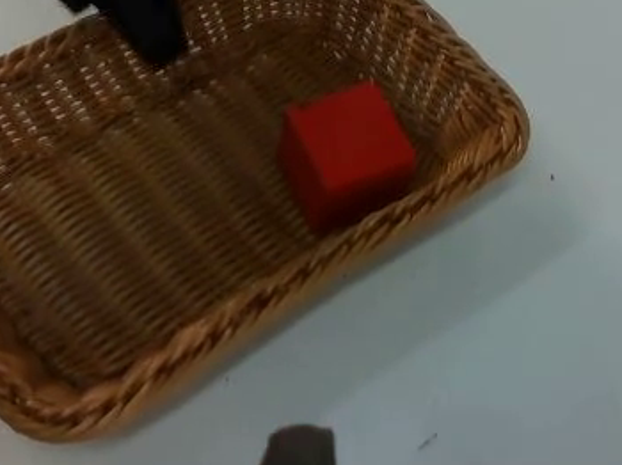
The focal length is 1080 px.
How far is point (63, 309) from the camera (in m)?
0.514
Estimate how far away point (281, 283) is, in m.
0.478
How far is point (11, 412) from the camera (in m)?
0.437
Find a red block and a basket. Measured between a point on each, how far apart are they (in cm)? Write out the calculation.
Red block: pixel (349, 160), depth: about 51.1 cm
Basket: pixel (80, 212), depth: about 54.4 cm
Offset across the image: about 13.6 cm
Depth offset = 54.4 - 51.1 = 3.3 cm
Total distance = sqrt(offset across the image^2 + depth offset^2) = sqrt(13.6^2 + 3.3^2) = 14.0 cm
